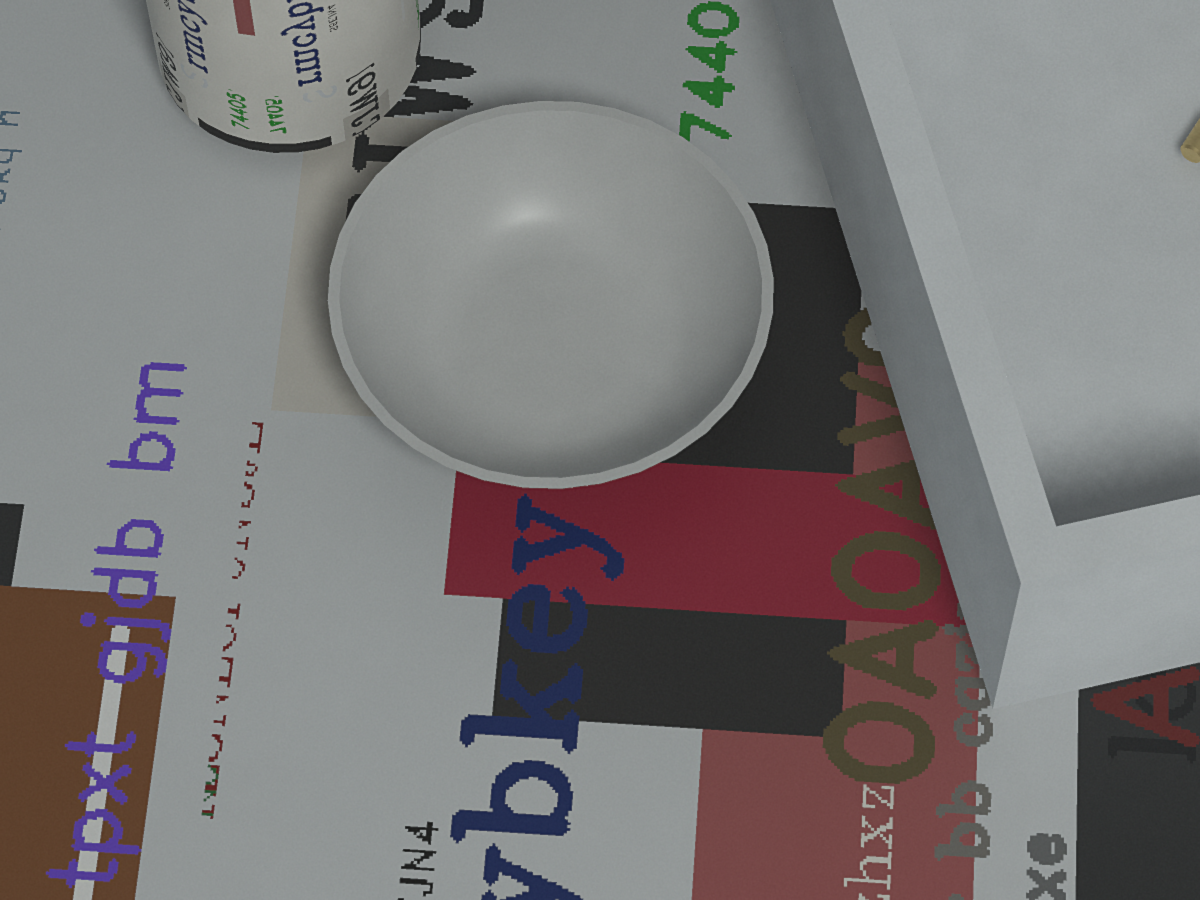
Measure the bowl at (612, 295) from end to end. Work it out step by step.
Actual span ≈ 11.6 cm
Opposite edges: (328, 295), (772, 295)
Span in pixels = 772 - 328 = 444 px
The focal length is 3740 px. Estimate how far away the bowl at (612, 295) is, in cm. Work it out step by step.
Distance = focal length * actual span / span in pixels = 3740 * 11.6 / 444 = 97.7 cm
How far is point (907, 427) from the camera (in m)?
0.986
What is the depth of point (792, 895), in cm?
93.0
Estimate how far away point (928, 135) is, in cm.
102.8
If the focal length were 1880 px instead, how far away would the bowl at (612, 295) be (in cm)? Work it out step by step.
Distance = focal length * actual span / span in pixels = 1880 * 11.6 / 444 = 49.1 cm
